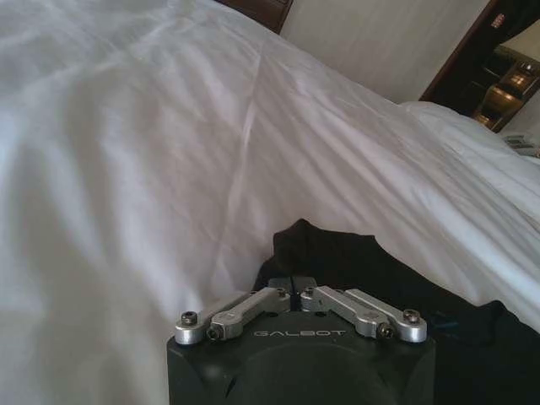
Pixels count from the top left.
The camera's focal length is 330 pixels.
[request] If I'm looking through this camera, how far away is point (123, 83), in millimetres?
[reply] 398 millimetres
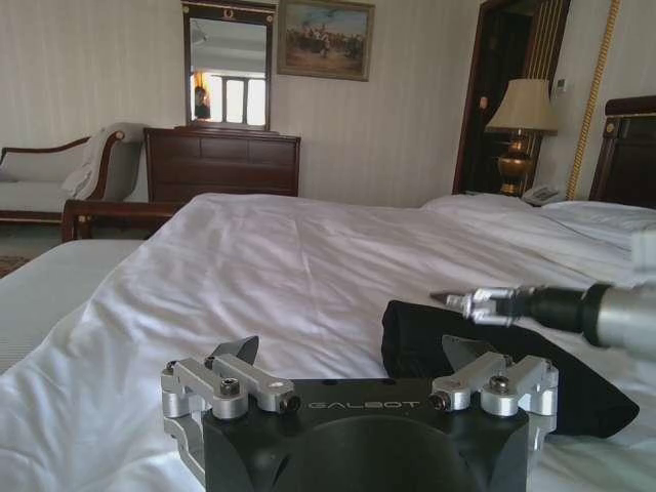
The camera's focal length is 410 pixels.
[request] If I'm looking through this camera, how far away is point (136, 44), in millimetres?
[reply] 3203 millimetres
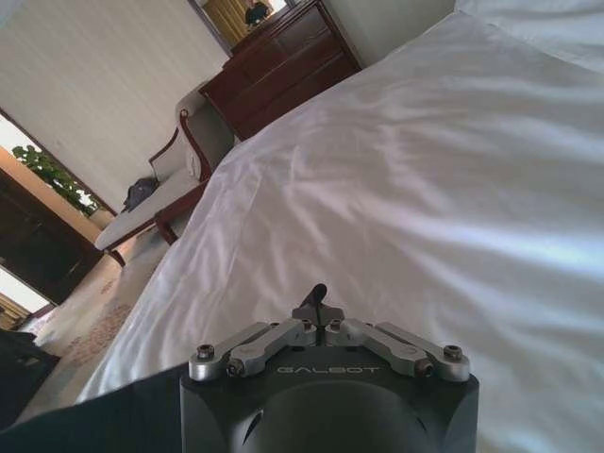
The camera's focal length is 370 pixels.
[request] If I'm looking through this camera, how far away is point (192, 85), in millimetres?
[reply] 3407 millimetres
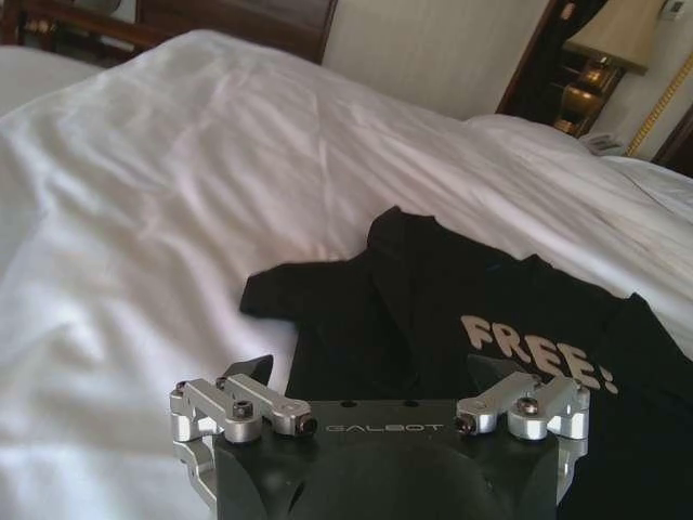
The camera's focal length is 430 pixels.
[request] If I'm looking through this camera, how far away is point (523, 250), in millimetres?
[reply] 662 millimetres
